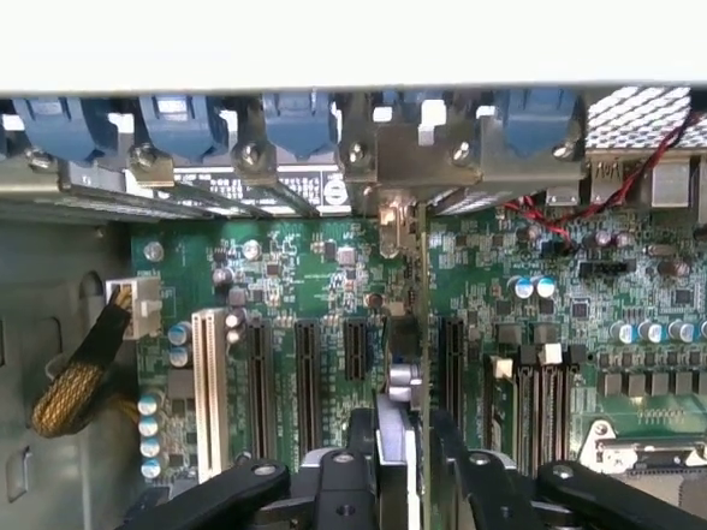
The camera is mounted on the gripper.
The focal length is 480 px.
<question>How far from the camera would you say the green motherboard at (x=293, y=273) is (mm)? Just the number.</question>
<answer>204</answer>
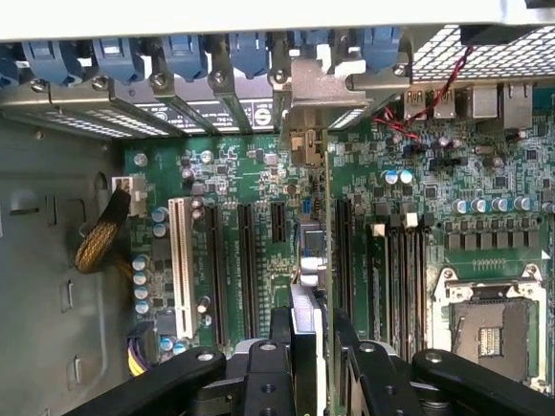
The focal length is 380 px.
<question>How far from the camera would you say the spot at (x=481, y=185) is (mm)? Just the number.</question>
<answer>239</answer>
